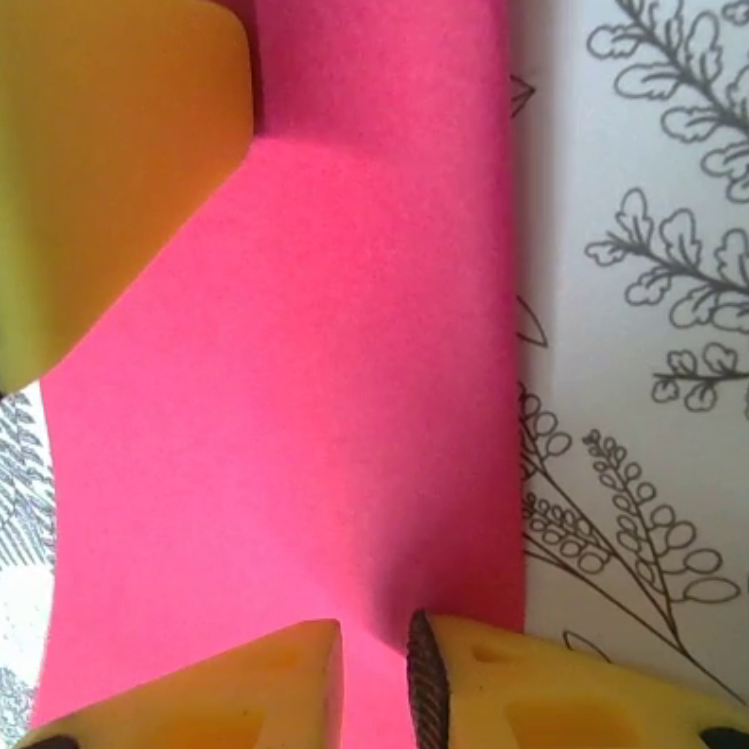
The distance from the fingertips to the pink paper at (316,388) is 35 mm.
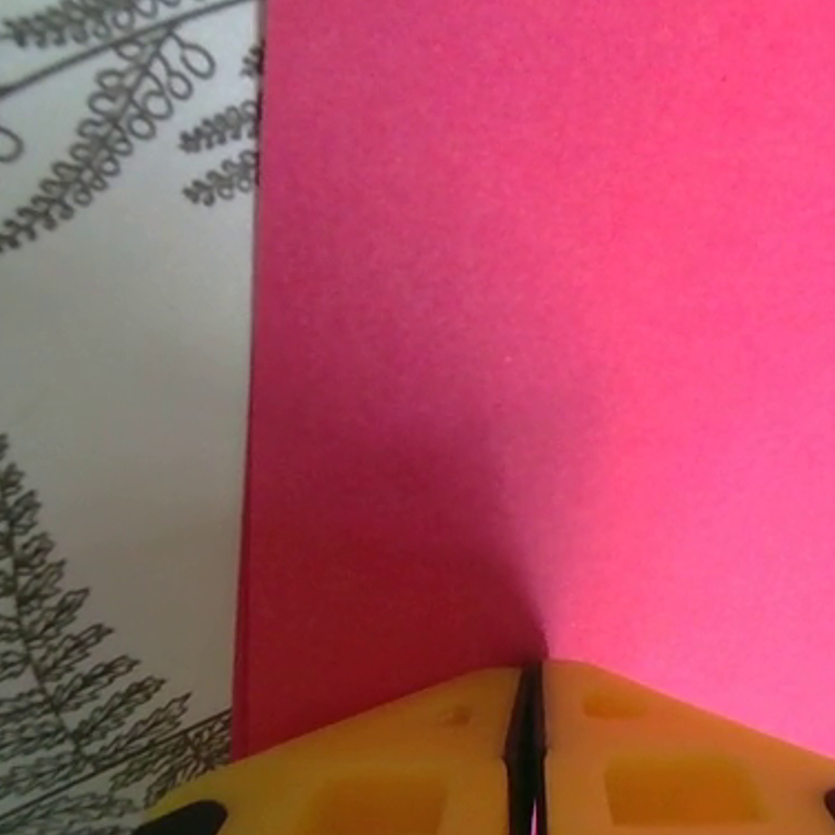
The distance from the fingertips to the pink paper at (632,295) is 46 mm.
